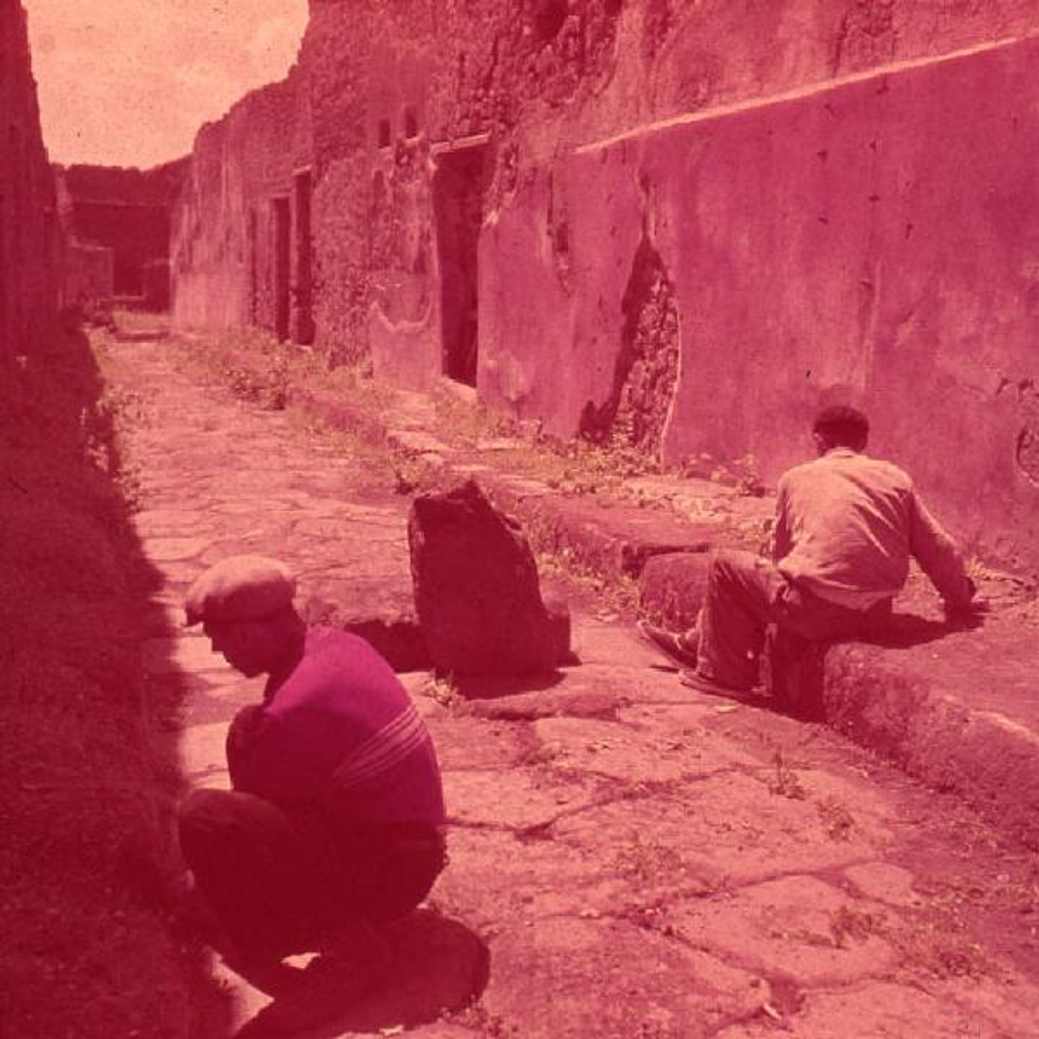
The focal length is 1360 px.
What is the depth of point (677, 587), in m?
5.32
